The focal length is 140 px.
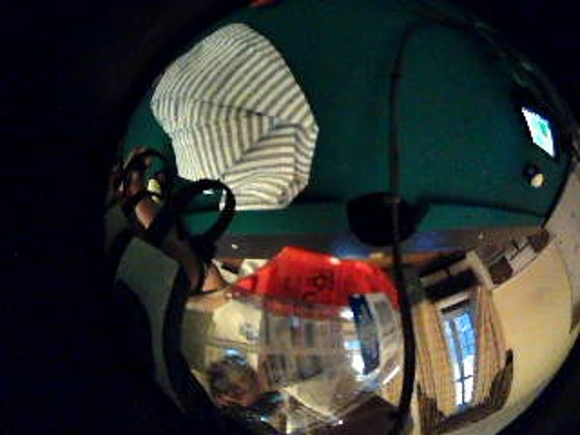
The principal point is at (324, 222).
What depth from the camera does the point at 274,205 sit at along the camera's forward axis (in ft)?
0.648

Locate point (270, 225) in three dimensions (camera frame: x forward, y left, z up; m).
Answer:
(0.226, 0.092, -0.006)

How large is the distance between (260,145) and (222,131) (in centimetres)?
4.6

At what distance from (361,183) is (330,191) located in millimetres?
49

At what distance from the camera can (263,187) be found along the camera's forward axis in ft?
0.588

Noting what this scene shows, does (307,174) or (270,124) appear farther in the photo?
(307,174)

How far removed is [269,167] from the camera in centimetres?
15.7

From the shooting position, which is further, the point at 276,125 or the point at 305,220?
the point at 305,220

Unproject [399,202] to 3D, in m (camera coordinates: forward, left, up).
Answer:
(0.218, -0.129, 0.035)

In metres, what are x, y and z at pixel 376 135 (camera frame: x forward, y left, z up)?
(0.144, -0.063, 0.108)

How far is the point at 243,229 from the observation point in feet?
0.777

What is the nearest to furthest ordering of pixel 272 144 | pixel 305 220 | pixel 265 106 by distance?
pixel 265 106, pixel 272 144, pixel 305 220

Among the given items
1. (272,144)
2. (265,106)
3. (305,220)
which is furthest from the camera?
(305,220)

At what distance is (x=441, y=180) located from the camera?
17.3cm

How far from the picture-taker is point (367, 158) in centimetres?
16.9

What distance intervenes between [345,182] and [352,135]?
0.070 m

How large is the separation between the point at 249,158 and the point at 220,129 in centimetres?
4.9

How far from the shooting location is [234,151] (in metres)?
0.124

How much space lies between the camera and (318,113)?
0.130 m

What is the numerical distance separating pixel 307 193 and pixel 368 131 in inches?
4.96

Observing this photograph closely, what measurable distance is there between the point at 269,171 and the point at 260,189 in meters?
0.035

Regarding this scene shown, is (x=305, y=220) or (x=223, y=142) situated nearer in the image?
(x=223, y=142)

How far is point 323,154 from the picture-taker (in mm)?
169
